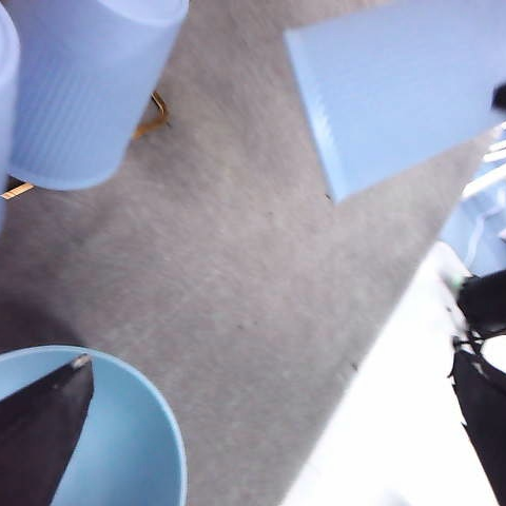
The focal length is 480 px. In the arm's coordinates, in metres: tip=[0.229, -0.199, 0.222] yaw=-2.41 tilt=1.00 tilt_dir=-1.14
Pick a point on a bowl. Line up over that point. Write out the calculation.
Bowl: at (128, 443)
Spot straight below the gripper: (139, 471)
Offset right in the picture ≈ -0.007 m
Offset up in the picture ≈ 0.016 m
Picture right, in the arm's axes = (cos(yaw), sin(yaw)) = (cos(-2.41), sin(-2.41)) = (-0.744, -0.668)
Picture up, in the arm's axes = (-sin(yaw), cos(yaw)) = (0.668, -0.744)
Move = offset right × picture right + offset up × picture up = -0.007 × (-0.744, -0.668) + 0.016 × (0.668, -0.744) = (0.016, -0.007) m
Target = tip + move = (0.229, -0.199) + (0.016, -0.007) = (0.245, -0.206) m
Distance to move = √(0.016² + (-0.007)²) = 0.017 m
Lined up before moving (within 0.02 m)? 0.017 < 0.02, so yes
